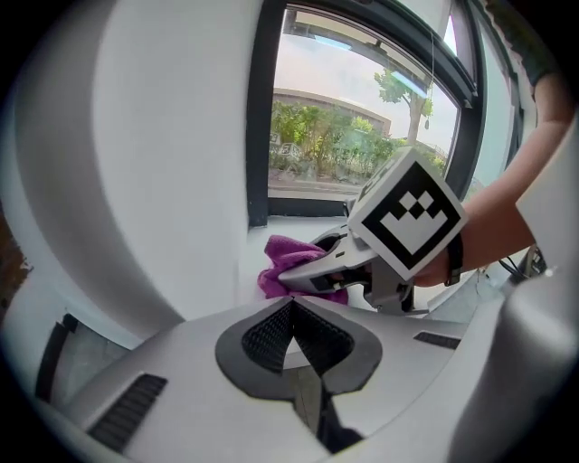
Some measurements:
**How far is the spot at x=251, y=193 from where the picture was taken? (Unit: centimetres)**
26.3

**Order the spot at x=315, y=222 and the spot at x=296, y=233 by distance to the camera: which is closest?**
spot at x=296, y=233

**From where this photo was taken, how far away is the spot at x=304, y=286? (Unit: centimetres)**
14.3

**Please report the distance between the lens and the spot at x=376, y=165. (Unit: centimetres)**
41.3

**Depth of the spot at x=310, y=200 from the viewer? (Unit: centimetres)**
34.6

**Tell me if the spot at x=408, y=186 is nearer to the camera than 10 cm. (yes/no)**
yes

